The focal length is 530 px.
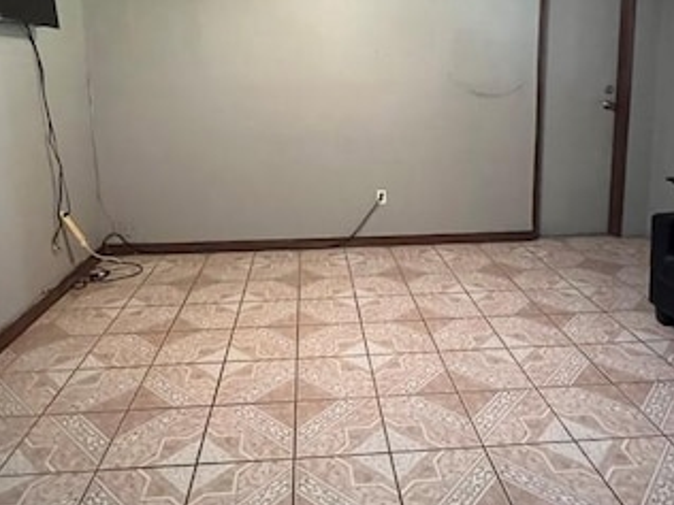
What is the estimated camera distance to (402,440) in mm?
1954

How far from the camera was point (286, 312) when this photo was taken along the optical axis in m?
2.95

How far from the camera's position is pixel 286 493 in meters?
1.73

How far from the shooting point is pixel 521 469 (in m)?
1.81

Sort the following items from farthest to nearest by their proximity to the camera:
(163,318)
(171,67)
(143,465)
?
(171,67) > (163,318) > (143,465)

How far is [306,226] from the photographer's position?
391 cm

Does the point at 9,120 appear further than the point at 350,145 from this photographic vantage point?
No

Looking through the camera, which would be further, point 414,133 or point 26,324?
point 414,133

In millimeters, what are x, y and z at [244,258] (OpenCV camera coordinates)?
(-651, 7, 3787)

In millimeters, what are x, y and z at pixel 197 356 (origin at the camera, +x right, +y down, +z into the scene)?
(-634, 443, 2525)

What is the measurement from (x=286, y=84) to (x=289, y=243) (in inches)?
45.8

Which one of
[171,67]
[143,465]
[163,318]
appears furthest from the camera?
[171,67]

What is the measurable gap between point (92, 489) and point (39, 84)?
2.15m

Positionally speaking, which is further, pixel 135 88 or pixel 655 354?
pixel 135 88

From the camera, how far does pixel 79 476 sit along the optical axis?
182cm

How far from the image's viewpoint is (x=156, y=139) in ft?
11.9

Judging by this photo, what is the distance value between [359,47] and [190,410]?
2.53m

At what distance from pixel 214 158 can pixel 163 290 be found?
1.00 m

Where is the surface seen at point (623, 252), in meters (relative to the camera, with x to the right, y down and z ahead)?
(1.99, -0.04, 3.71)

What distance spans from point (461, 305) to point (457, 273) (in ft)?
1.63

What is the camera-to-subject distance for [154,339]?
8.81 ft

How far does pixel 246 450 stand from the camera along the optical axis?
1.92 meters

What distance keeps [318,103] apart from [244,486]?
2558 millimetres
